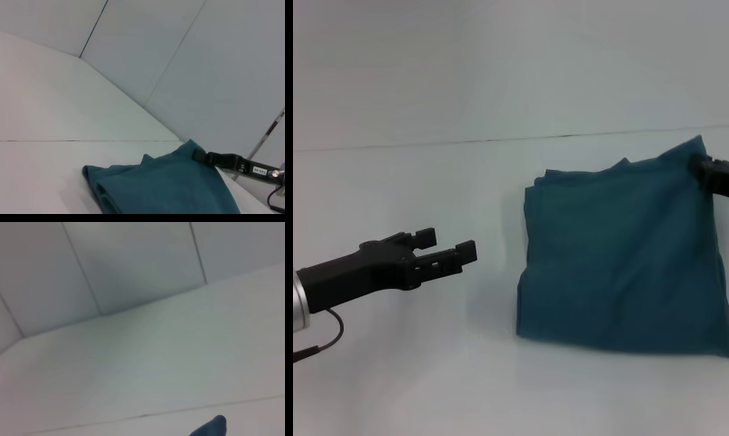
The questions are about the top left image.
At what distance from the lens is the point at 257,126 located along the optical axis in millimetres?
774

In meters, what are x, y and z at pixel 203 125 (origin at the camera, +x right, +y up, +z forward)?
(0.203, -0.051, 0.859)

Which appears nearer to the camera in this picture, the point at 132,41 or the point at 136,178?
the point at 136,178

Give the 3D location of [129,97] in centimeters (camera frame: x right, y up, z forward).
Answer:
(-3.6, 4.2, 102.4)

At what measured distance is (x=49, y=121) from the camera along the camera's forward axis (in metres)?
0.50

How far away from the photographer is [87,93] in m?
0.79

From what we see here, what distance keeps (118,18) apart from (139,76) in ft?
0.83

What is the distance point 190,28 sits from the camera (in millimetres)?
902

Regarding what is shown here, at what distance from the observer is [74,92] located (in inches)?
28.83

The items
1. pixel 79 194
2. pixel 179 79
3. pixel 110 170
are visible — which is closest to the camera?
pixel 79 194

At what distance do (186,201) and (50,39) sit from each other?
808mm

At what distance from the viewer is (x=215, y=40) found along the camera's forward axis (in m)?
0.85

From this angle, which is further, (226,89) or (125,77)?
(125,77)

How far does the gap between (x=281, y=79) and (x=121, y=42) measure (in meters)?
0.58

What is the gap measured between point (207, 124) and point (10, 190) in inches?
25.83

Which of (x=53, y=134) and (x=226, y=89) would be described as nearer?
(x=53, y=134)

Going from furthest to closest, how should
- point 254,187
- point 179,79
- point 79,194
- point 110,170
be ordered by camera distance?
point 179,79 → point 254,187 → point 110,170 → point 79,194

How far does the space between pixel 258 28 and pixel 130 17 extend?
0.47 meters

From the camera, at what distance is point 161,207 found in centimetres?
41.1

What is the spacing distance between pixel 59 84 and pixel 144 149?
0.29m

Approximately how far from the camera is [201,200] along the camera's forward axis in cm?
46.3

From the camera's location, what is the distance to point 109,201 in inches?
14.57

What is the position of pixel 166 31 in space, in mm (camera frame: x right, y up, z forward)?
(97, 269, 949)
